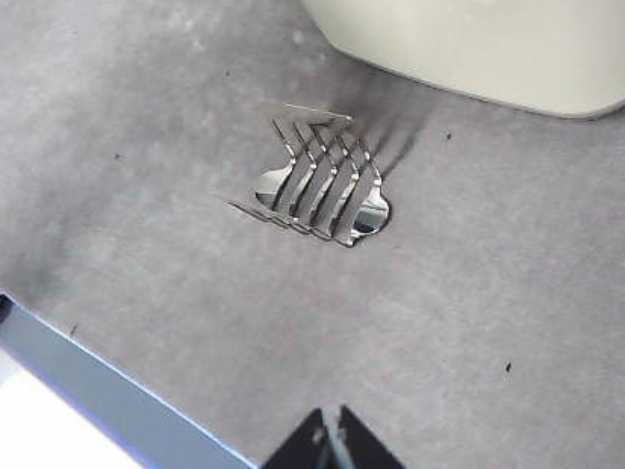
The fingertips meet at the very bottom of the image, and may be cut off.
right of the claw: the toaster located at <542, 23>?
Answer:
Yes
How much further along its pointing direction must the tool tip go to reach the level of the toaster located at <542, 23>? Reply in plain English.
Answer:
The toaster located at <542, 23> lies ahead of the gripper tips, along the gripper axis, by 10.4 inches.
